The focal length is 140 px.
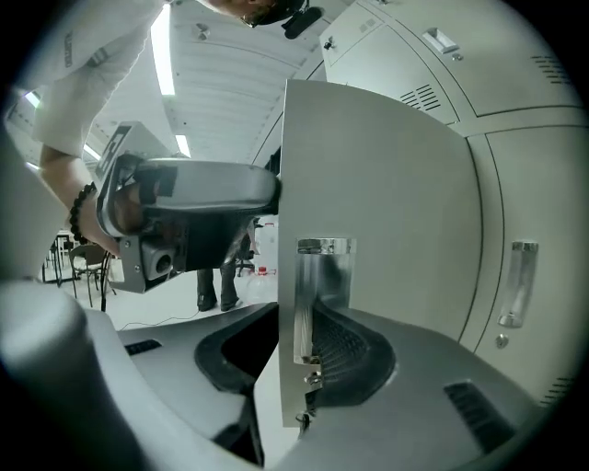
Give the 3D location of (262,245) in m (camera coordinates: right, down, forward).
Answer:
(-0.347, 0.098, 1.466)

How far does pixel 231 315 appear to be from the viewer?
0.082 m

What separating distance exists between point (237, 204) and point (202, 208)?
2.3cm

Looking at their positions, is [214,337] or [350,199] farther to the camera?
[350,199]

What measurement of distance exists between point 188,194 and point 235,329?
0.279 feet

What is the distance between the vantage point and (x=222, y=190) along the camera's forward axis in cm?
7.9

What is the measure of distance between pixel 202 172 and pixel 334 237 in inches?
4.02

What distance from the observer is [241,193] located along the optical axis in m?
0.084

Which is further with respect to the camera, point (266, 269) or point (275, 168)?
point (275, 168)

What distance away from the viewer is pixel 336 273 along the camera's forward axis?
0.104 metres

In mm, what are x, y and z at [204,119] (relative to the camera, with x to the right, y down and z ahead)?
(-1636, -2118, 1816)

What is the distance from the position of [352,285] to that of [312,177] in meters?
0.094

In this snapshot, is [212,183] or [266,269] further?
[266,269]

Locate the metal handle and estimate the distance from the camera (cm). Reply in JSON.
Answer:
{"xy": [322, 295], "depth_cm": 10.3}

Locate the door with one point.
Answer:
(377,202)

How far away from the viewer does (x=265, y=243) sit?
1.473 meters

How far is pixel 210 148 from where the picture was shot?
2743 mm

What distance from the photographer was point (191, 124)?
1864mm

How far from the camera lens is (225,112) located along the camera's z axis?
1784mm
